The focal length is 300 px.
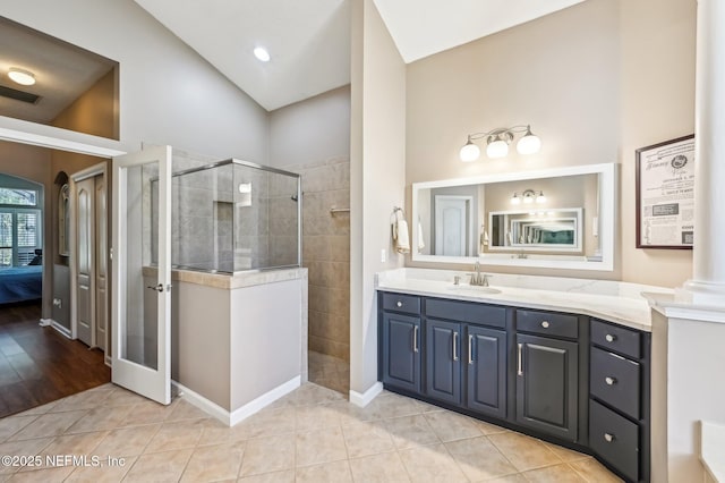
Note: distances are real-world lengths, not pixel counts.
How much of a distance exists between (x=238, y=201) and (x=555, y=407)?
3034 mm

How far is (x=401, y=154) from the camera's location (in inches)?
120

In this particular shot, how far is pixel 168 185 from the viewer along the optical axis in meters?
2.41

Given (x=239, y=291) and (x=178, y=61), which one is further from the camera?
(x=178, y=61)

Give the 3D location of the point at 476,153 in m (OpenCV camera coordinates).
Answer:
(1.02, -0.79, 2.68)

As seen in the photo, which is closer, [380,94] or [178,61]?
[380,94]

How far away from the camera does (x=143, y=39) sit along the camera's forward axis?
2885 mm

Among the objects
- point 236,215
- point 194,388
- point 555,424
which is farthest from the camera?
point 236,215

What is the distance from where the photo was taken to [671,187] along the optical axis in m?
1.88

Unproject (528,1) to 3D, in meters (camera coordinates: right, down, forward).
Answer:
(1.31, -1.89, 2.35)

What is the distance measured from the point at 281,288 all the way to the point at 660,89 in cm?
308

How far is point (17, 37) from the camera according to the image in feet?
8.26

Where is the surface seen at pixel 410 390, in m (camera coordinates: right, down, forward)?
(0.41, 1.26, 2.52)

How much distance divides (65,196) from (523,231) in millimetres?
5781

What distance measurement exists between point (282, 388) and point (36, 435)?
1646 millimetres

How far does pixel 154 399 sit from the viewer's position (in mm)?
2484

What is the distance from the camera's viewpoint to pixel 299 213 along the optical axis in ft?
9.96

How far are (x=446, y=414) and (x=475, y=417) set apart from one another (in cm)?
21

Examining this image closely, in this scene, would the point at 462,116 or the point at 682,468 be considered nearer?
the point at 682,468

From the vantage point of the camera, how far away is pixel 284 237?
3.12 m

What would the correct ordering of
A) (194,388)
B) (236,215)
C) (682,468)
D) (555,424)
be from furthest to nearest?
(236,215) > (194,388) > (555,424) > (682,468)

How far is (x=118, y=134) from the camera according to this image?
108 inches

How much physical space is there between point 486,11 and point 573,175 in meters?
1.52
